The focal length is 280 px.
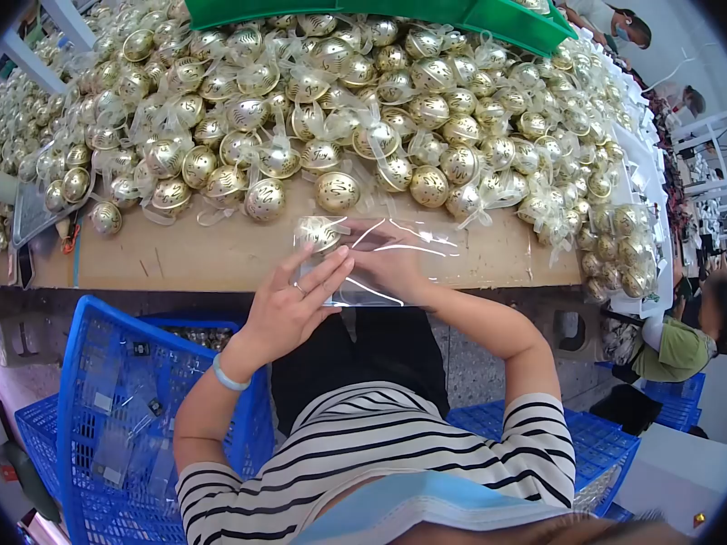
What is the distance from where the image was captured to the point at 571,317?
4.501 ft

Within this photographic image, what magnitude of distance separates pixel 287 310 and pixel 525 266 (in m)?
0.40

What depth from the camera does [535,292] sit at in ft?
3.92

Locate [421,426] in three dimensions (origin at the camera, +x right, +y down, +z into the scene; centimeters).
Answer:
(6.3, 16.6, 26.3)

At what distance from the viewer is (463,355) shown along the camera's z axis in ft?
4.00

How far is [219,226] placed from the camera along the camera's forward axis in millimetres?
354

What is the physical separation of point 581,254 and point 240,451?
2.963 feet

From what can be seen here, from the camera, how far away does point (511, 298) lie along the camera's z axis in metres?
1.29

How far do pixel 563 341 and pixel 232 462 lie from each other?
1.73 metres

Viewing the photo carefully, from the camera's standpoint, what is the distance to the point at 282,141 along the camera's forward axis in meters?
0.32

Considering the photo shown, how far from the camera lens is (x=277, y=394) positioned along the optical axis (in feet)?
1.66

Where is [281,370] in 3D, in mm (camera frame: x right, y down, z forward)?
(-164, 196, 518)

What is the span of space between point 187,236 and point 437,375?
547mm

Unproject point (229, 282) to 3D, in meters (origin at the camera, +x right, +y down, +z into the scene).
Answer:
(-0.187, 0.014, 0.356)

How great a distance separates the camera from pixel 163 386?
649 mm

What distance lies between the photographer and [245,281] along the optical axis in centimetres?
35.9

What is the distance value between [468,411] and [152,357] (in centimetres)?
133.4
